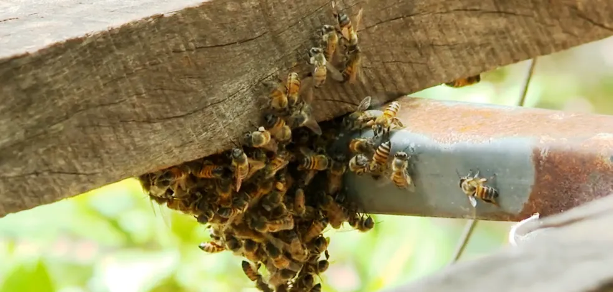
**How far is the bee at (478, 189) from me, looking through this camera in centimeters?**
about 25.6 centimeters

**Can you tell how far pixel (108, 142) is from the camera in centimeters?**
about 24.9 centimeters

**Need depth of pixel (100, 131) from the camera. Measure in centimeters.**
about 24.8 centimeters

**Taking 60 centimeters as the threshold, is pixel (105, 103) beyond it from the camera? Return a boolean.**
false

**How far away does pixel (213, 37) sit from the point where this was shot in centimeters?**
about 26.0 centimeters

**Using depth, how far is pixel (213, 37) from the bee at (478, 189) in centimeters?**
about 7.7 centimeters

